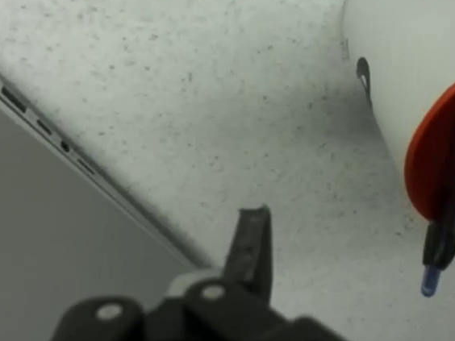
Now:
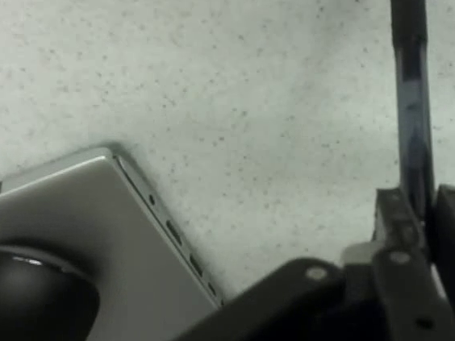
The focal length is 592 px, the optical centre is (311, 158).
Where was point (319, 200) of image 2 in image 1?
[141, 1]
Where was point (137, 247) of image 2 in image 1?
out of view
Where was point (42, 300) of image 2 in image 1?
out of view
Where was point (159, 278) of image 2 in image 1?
out of view
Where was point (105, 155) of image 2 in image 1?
out of view
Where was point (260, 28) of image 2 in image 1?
out of view
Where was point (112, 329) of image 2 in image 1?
out of view
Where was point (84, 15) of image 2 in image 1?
out of view
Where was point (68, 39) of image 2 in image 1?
out of view
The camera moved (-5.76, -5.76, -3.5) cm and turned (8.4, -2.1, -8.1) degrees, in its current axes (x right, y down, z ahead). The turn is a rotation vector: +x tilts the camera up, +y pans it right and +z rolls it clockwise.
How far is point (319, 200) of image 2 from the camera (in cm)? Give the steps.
Same point in image 1: (141, 1)
Lens distortion: small
Corrected for the turn = (141, 1) rotated by (-8.4, 2.1, 8.1) degrees = (186, 72)
Parallax in x = 186 − 319 = -133 px
Pixels from centre = 186 − 311 = -125 px
Depth = (focal length × move right − pixels from centre × move ahead) / parallax = (592 × (-5.76) − (-125) × (-3.5)) / (-133) = (-3409.92 − 437.5) / (-133) = -3847.42 / (-133) = 28.9 cm
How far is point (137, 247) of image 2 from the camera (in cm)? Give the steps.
Same point in image 1: out of view, so can't triangulate
Estimated depth ≈ 27.1 cm
